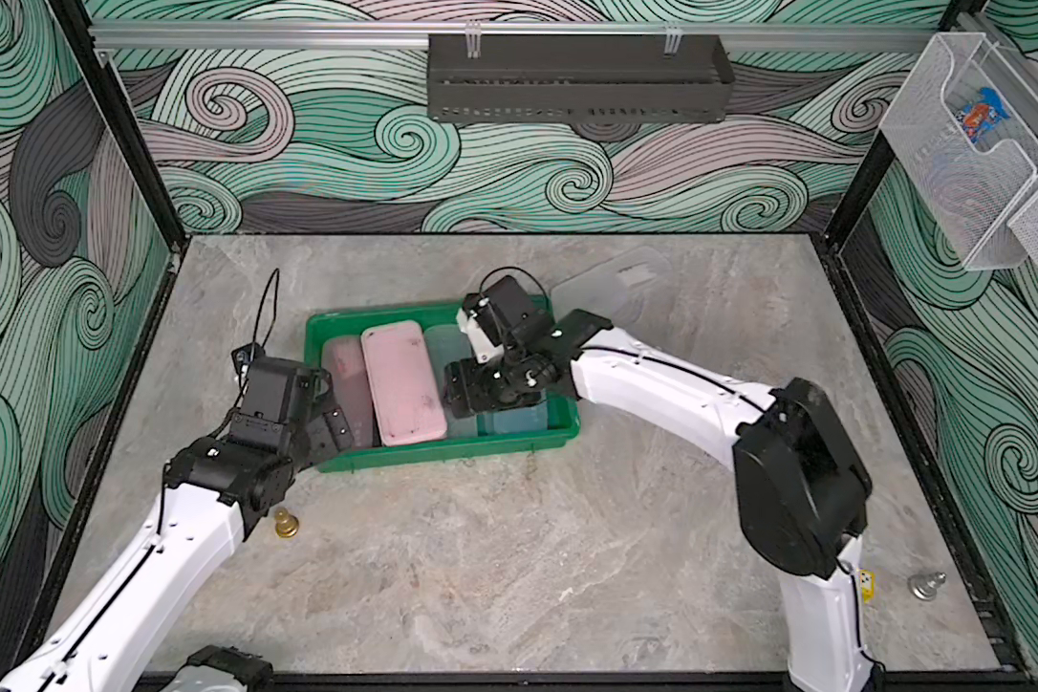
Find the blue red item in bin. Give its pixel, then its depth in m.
(977, 118), 0.856 m
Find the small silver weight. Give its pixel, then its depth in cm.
(921, 586), 83.1 cm
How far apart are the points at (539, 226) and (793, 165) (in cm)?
44.0
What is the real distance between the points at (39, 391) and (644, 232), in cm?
97.6
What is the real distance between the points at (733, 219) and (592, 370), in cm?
75.5
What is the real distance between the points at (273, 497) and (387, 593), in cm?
32.5
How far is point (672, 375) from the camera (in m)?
0.59
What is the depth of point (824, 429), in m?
0.53
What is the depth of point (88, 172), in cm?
101.2
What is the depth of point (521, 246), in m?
1.23
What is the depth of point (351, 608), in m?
0.84
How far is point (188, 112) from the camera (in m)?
1.09
